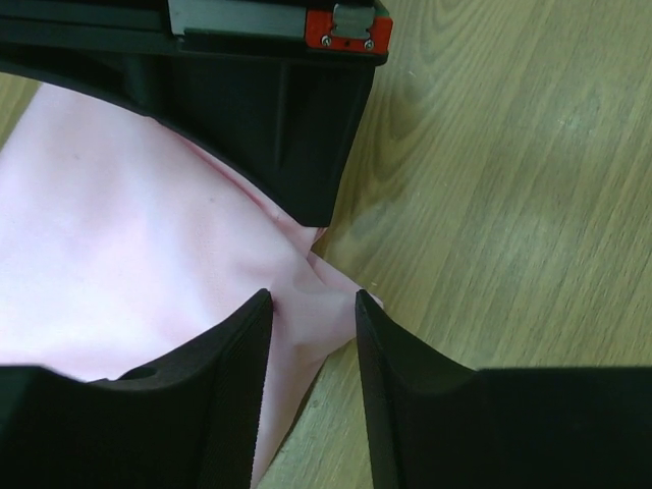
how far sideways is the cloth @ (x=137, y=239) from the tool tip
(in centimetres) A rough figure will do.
About 8 cm left, I think.
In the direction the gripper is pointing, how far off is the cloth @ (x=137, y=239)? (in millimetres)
About 37 mm along the axis.
